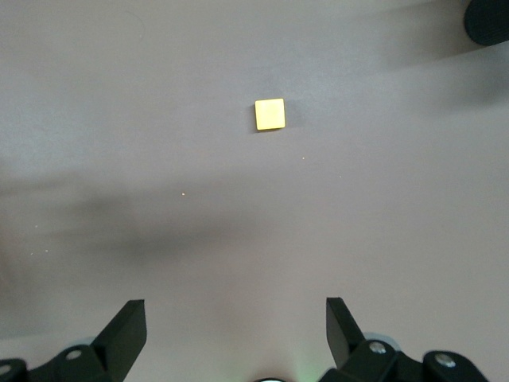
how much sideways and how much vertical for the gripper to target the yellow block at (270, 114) 3.8 cm to the right; 14.9 cm up
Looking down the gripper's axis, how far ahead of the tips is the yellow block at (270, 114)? 38.6 cm
